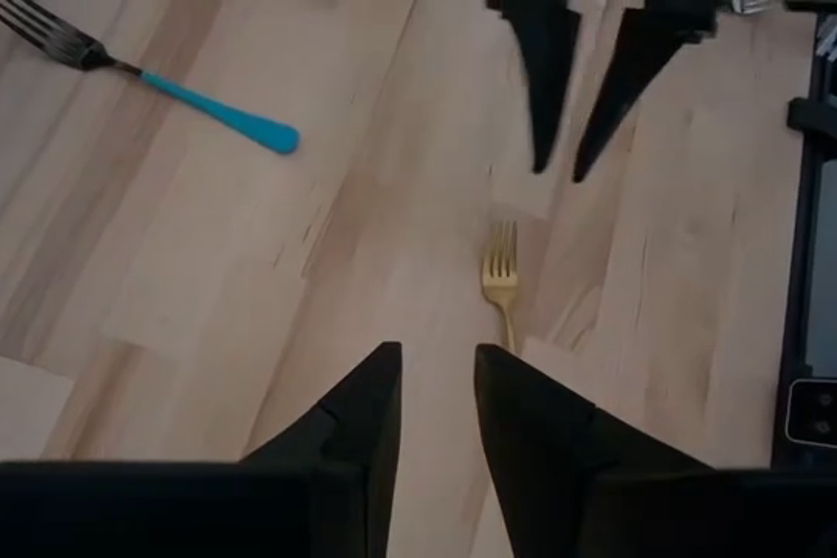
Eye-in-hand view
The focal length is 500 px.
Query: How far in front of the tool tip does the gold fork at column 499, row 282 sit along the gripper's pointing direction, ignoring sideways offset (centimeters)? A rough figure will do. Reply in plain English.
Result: The fingertips would draw even with the gold fork at column 499, row 282 after a forward move of 20 cm.
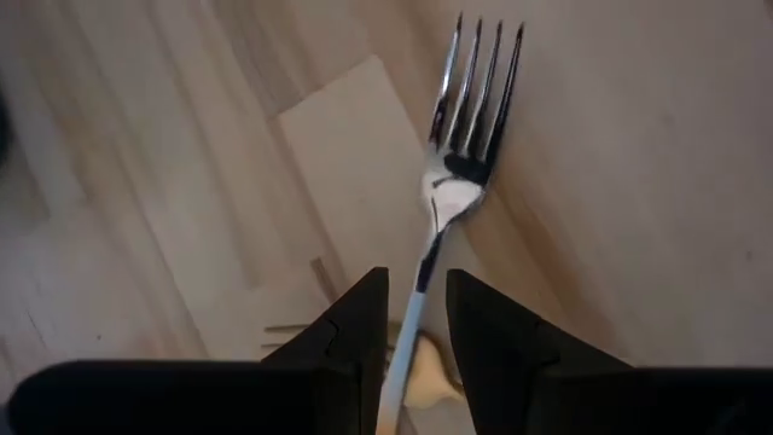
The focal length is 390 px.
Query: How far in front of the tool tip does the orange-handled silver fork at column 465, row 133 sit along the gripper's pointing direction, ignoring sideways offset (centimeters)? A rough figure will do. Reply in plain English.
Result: The fingertips would draw even with the orange-handled silver fork at column 465, row 133 after a forward move of 3 cm.
